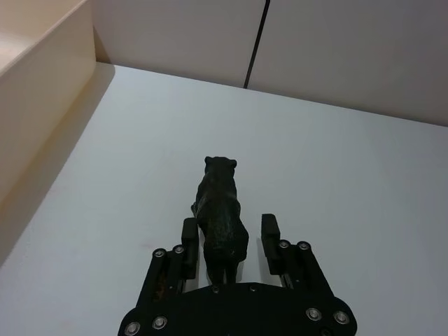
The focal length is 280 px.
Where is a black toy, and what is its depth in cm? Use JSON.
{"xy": [220, 203], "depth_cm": 16.0}
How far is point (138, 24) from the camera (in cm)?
28.7
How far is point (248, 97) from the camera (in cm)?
31.6
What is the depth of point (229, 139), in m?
0.269
